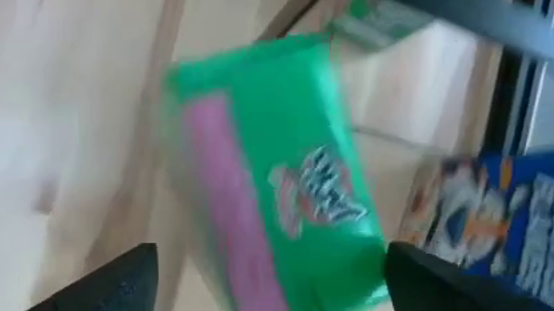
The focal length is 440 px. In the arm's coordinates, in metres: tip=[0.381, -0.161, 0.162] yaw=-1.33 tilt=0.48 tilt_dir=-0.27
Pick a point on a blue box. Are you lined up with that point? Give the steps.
Blue box: at (546, 227)
Going straight down, the gripper lands at: (281, 267)
Error right in the image: about 0.115 m
Error up in the image: about 0.009 m
Image right, in the arm's axes = (cos(yaw), sin(yaw)) = (cos(-1.33), sin(-1.33)) = (0.238, -0.971)
Image up, in the arm's axes = (-sin(yaw), cos(yaw)) = (0.971, 0.238)
Move = error right * image right + error up * image up = 0.115 * (0.238, -0.971) + 0.009 * (0.971, 0.238) = (0.036, -0.110) m
Goal = tip + move = (0.381, -0.161) + (0.036, -0.110) = (0.417, -0.271) m
Length of the move = sqrt(0.036^2 + (-0.110)^2) = 0.116 m
Lined up (within 0.02 m)? 0.116 >= 0.02, so no
